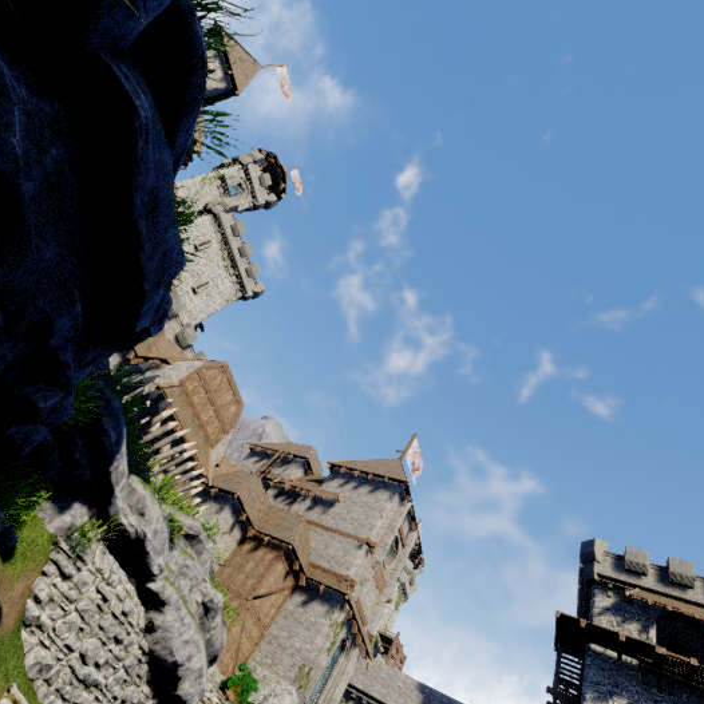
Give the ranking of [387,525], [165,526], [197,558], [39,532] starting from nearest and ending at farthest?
[39,532] < [165,526] < [197,558] < [387,525]

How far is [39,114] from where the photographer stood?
3.11 metres

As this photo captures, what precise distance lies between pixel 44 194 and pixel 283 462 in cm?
3473

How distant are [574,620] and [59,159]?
34.4 meters

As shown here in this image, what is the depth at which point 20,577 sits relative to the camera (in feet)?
26.0

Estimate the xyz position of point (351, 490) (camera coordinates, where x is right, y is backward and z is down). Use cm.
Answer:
(-9, -3171, 1039)

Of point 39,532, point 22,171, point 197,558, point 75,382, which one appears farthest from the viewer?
point 197,558

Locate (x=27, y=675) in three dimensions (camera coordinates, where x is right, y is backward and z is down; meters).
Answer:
(-6.50, -8.14, 6.47)

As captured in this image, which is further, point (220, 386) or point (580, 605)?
point (580, 605)

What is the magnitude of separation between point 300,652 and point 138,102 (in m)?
26.0

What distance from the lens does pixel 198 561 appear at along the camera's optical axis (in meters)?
13.2

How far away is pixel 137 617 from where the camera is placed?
10701 mm

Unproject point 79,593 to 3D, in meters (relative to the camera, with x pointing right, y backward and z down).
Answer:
(-6.05, -9.12, 5.37)

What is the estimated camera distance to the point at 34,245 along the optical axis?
347 cm

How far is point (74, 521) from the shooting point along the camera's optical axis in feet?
30.0

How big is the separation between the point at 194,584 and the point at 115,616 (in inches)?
129

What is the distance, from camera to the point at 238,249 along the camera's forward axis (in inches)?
1960

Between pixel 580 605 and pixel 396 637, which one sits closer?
pixel 580 605

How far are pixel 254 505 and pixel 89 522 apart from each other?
1807 centimetres

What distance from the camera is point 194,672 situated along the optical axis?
479 inches

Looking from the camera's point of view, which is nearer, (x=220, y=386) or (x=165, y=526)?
(x=165, y=526)

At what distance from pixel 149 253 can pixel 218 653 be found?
1577 cm

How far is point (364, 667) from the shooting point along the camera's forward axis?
1394 inches
